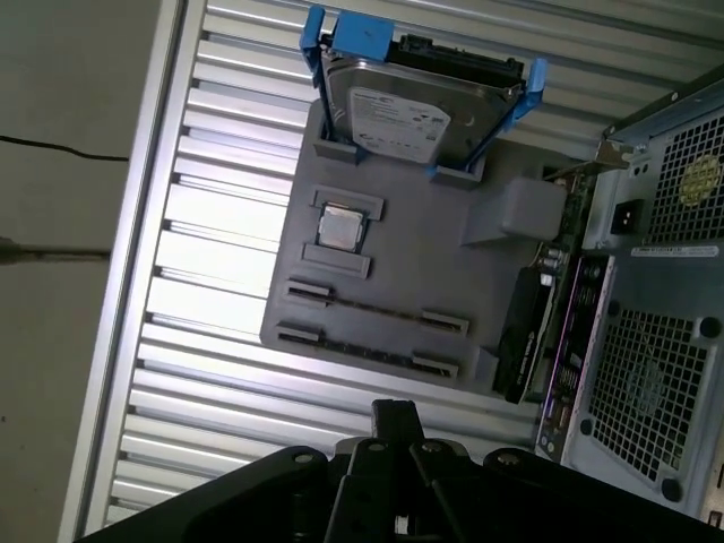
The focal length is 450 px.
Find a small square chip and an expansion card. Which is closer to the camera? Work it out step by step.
Small square chip: pixel (339, 226), depth: about 35.3 cm
Expansion card: pixel (529, 335), depth: about 29.1 cm
Comparison: 29.1 < 35.3
Closer: expansion card
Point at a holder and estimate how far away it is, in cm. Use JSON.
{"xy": [373, 311], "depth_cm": 36.1}
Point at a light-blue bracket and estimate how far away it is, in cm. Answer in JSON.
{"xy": [520, 103], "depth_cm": 22.0}
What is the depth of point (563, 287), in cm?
37.1
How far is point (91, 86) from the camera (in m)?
1.157
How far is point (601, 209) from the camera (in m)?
0.358
